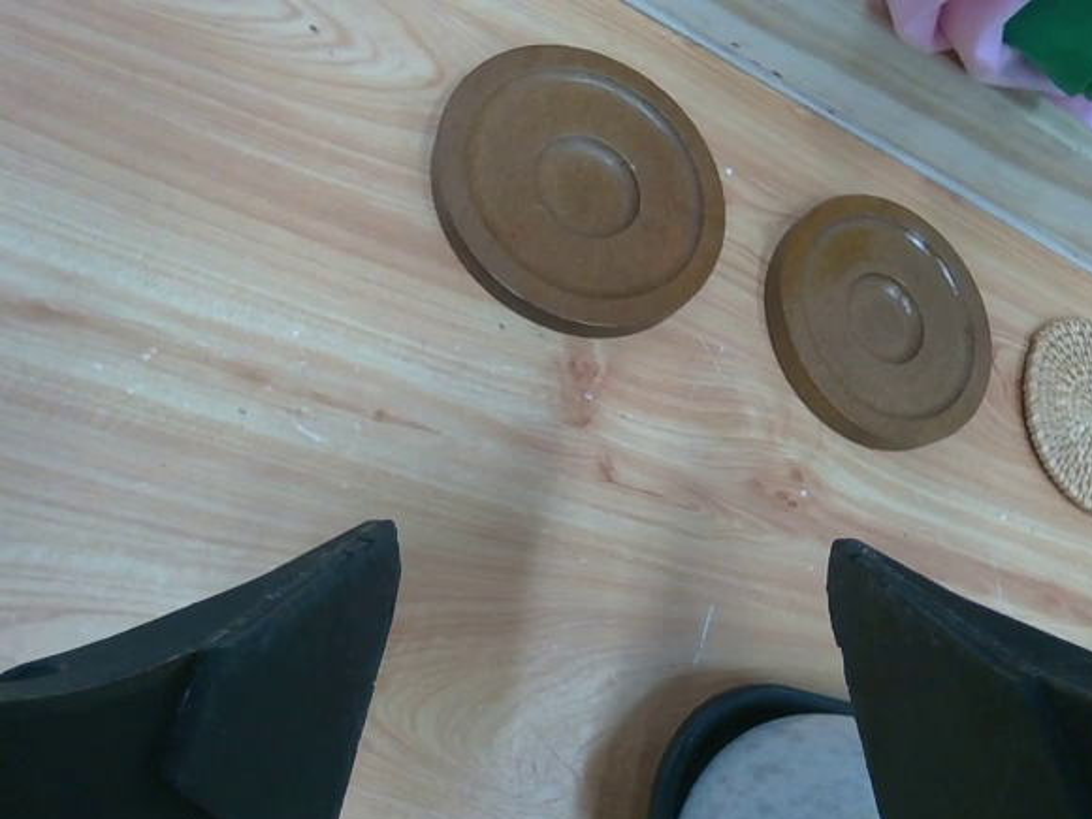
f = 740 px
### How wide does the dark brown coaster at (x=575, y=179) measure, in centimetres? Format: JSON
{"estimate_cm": 10.8}

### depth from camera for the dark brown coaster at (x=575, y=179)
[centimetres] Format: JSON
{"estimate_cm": 26.4}

